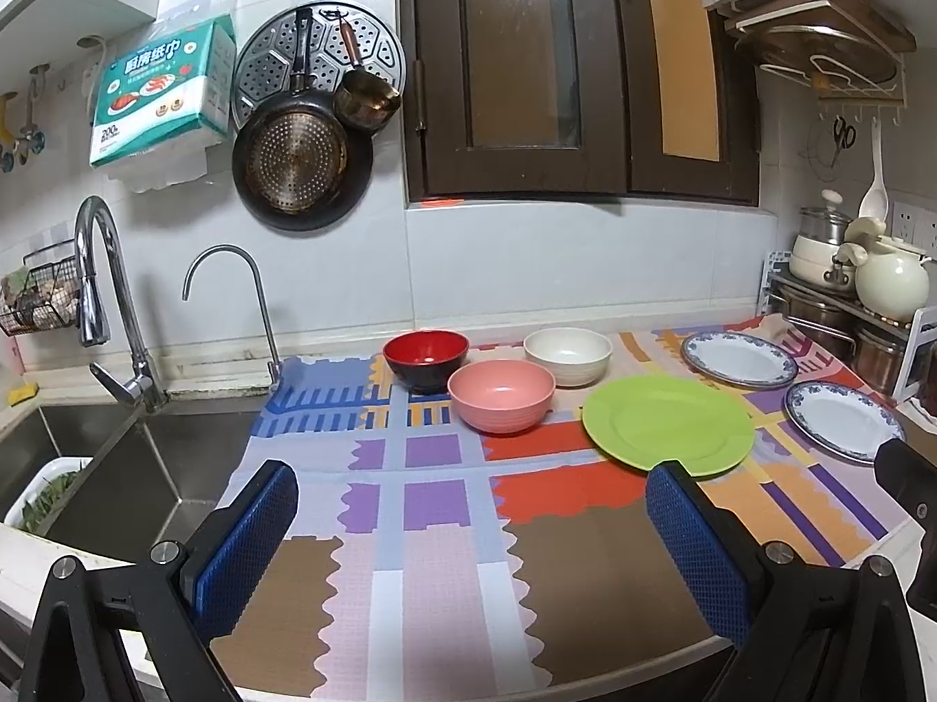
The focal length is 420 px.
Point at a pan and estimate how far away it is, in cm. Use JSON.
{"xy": [298, 166], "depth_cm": 53.3}
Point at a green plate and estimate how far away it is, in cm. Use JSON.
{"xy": [646, 420], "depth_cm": 47.9}
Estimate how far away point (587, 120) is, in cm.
57.5
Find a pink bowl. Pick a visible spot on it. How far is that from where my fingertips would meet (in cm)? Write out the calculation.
Where the fingertips would meet: at (470, 453), depth ≈ 13.1 cm
Pink bowl: at (497, 395), depth ≈ 53.5 cm
Forward = object depth - fingertip depth = 53.5 - 13.1 = 40.4 cm
Right of the fingertips ≈ 3.3 cm
Down from the fingertips ≈ 3.2 cm
Total distance = √(forward² + right² + down²) = √(40.4² + 3.3² + 3.2²) = 40.7 cm
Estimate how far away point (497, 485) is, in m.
0.404
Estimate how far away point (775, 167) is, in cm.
66.5
